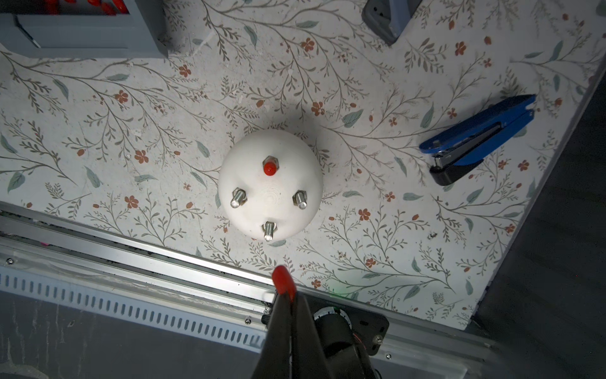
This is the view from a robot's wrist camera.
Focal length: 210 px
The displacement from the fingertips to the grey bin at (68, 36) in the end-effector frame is 9.2 inches left, 4.7 inches up and 7.6 inches forward.
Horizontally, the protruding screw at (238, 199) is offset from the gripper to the left.
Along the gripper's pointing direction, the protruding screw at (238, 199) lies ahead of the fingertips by 3.9 inches.
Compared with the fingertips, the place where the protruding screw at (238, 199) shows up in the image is higher.
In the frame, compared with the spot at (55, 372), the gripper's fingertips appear higher.
